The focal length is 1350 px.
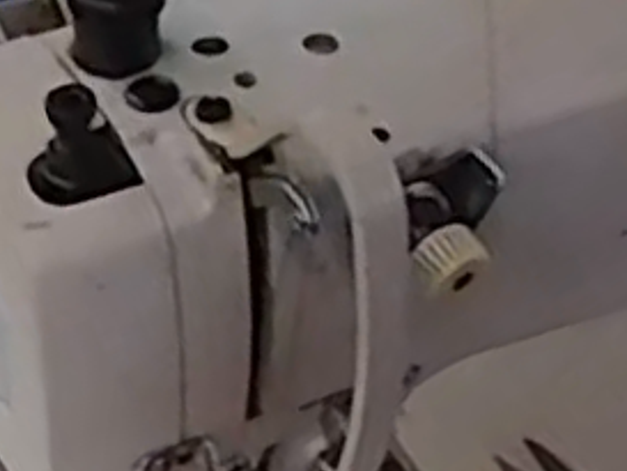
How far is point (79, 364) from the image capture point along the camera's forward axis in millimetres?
261

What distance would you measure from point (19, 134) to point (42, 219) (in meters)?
0.022

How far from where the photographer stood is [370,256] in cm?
23.6

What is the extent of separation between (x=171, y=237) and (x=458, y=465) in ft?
0.841

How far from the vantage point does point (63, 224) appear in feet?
0.832

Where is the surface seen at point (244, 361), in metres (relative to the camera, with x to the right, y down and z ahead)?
(-0.015, 0.027, 0.288)

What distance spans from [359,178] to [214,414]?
8.2 centimetres

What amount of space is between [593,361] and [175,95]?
11.35 inches

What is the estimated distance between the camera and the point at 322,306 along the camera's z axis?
0.885 feet

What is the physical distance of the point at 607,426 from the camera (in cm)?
50.5

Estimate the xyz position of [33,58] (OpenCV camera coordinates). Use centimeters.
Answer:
(-5.9, -3.8, 28.5)

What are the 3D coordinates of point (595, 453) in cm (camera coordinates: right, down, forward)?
(9.7, 7.7, 49.7)

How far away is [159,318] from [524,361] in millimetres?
273

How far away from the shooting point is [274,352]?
29.0 centimetres

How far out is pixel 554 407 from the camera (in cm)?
50.6

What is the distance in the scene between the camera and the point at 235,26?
0.981ft

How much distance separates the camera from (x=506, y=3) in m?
0.297
